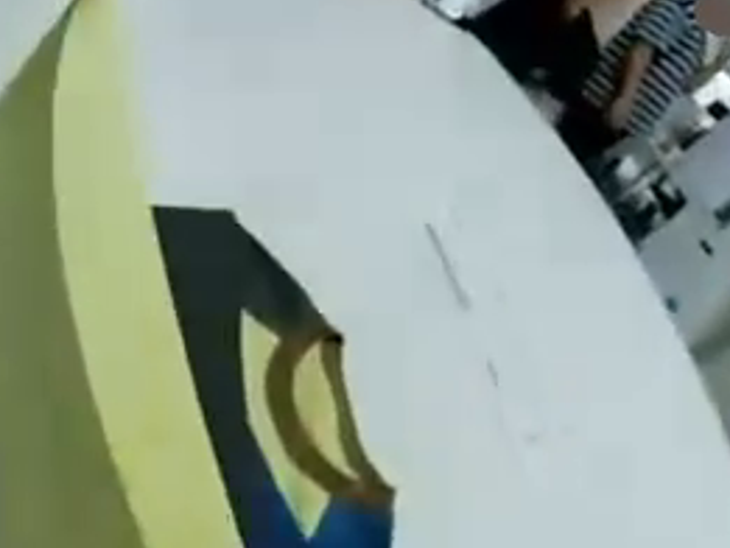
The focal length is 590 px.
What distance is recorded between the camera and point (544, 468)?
1.576 feet

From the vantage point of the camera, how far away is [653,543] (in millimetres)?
527

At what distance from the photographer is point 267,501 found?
303 mm

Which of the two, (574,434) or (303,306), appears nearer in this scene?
(303,306)

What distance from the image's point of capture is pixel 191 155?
0.48 m

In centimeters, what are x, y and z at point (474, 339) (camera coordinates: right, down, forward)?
(9.9, 5.6, 53.2)

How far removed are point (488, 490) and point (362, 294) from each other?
0.18 meters

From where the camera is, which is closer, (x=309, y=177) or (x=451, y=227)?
(x=309, y=177)

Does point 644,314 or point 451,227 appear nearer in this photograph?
point 451,227

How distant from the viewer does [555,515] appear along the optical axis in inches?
17.84

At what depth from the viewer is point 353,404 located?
1.294 ft

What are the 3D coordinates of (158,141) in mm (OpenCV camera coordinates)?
(-164, -118, 468)

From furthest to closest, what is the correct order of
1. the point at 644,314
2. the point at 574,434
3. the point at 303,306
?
the point at 644,314 → the point at 574,434 → the point at 303,306

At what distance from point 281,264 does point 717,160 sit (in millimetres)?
2376

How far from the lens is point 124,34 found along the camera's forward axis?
1.850ft

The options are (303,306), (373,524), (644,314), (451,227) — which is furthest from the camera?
(644,314)

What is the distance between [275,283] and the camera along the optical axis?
16.58 inches

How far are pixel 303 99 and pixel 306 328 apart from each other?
34.5 cm

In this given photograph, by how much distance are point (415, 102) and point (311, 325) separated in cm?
53.3

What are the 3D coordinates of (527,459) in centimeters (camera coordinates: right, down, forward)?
(14.1, 14.9, 47.4)

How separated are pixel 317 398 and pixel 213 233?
5.58 inches

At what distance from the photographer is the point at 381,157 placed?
65.9 centimetres

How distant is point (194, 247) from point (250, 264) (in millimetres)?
42
